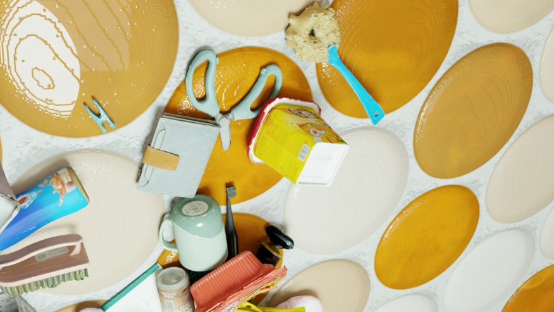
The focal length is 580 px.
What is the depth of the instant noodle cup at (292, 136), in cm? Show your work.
Edges: (256, 119), (342, 161)
Actual size across the view: about 14.8 cm
Apparent size = sqrt((342 - 256)^2 + (161 - 119)^2) = 96 px
Depth = focal length * actual size / apparent size = 580 * 14.8 / 96 = 89.4 cm
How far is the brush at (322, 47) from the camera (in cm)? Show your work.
Edges: (315, 3), (374, 124)
Actual size across the view: about 21.1 cm
Apparent size = sqrt((374 - 315)^2 + (124 - 3)^2) = 135 px
Depth = focal length * actual size / apparent size = 580 * 21.1 / 135 = 90.7 cm
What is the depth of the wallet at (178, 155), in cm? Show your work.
Edges: (192, 117), (162, 194)
Actual size across the view: about 12.5 cm
Apparent size = sqrt((192 - 162)^2 + (194 - 117)^2) = 83 px
Depth = focal length * actual size / apparent size = 580 * 12.5 / 83 = 87.3 cm
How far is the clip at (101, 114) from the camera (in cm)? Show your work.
Edges: (91, 98), (115, 128)
Actual size across the view: about 5.4 cm
Apparent size = sqrt((115 - 91)^2 + (128 - 98)^2) = 38 px
Depth = focal length * actual size / apparent size = 580 * 5.4 / 38 = 82.4 cm
